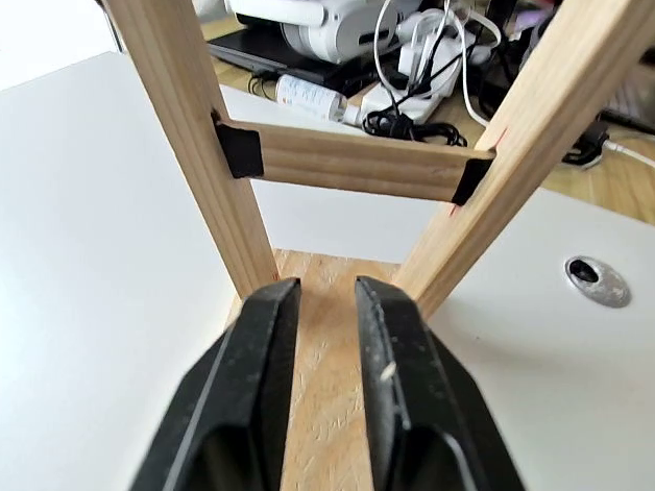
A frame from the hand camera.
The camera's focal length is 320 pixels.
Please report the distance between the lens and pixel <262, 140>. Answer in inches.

4.7

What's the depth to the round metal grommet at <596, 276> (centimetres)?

28.7

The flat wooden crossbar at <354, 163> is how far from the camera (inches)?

4.8

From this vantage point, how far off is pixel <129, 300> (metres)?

0.218

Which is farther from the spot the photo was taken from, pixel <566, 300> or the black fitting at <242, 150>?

pixel <566, 300>

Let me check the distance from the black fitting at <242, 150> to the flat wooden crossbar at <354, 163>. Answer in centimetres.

4.3

